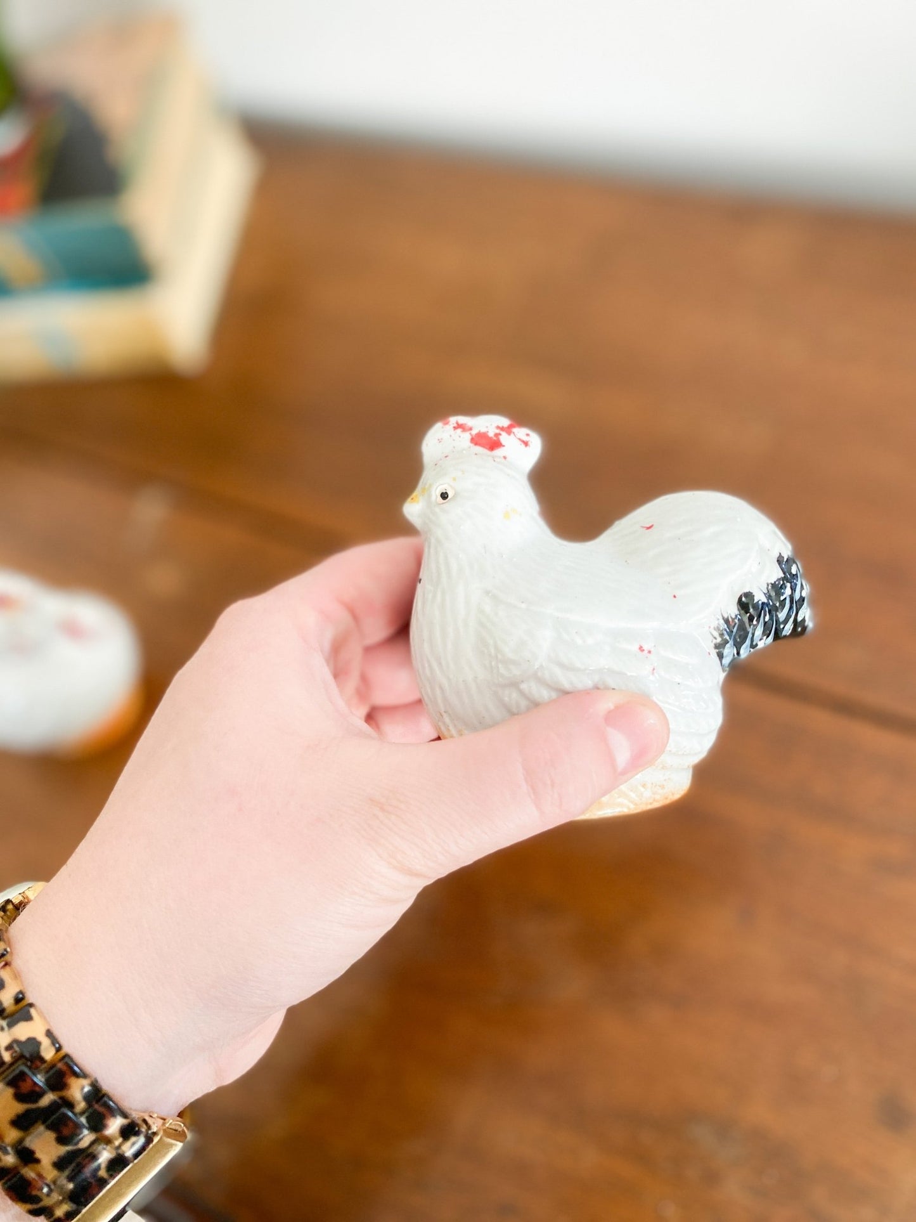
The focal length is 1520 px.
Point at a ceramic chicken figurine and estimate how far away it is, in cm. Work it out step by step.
Location: (587, 599)
Edge pixels: (426, 552), (800, 632)
Apparent span = √((800 - 426)² + (632 - 552)²) = 382 px
Actual span ≈ 8.6 cm
Distance = focal length · actual span / apparent span = 1520 · 8.6 / 382 = 34.2 cm
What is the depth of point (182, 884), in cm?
32.3
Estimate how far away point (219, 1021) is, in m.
0.33
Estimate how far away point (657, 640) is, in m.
0.34
